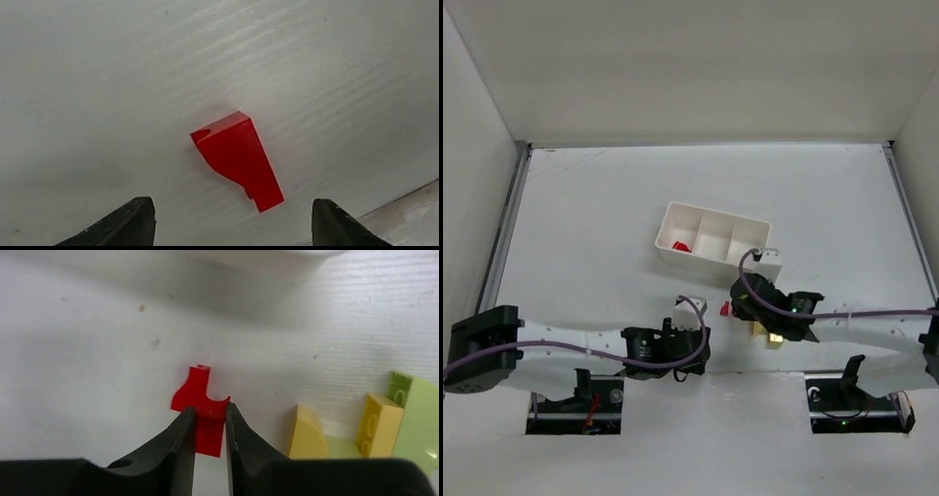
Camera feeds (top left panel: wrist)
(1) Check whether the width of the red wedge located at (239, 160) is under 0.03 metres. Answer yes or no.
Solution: yes
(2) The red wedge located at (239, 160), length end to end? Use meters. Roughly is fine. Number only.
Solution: 0.03
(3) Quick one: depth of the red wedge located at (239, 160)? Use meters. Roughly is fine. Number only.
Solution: 0.15
